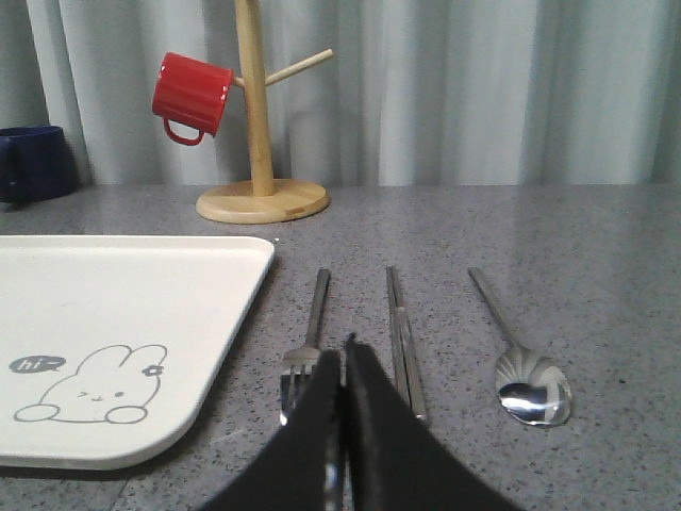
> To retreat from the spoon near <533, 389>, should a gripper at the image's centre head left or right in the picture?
left
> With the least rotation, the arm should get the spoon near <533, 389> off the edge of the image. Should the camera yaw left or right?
left
